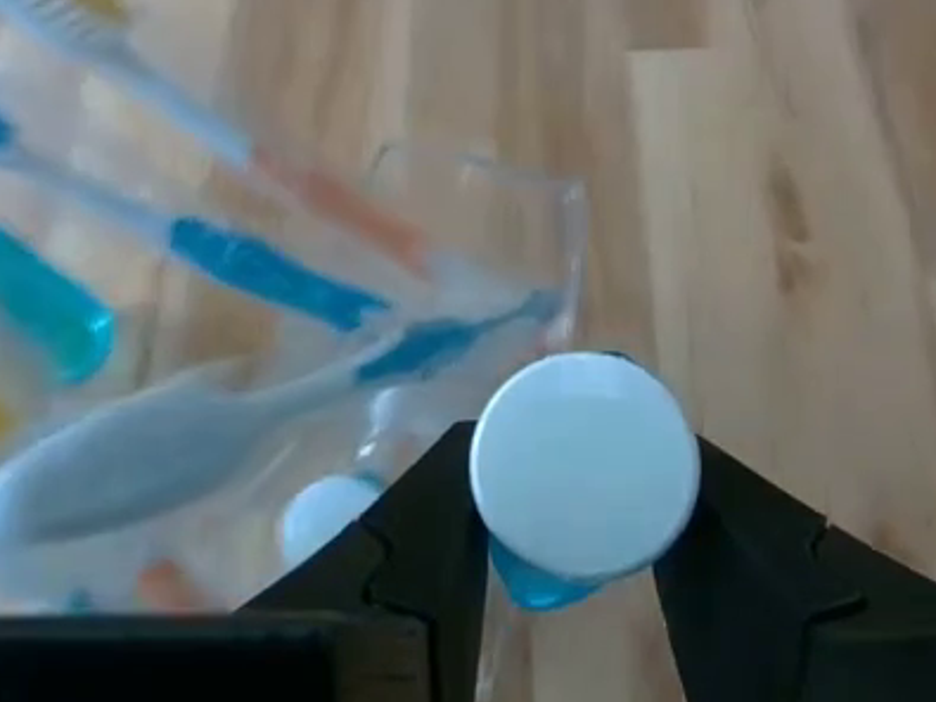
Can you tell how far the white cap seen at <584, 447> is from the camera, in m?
around 0.076 m

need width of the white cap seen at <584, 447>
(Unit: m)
around 0.022 m

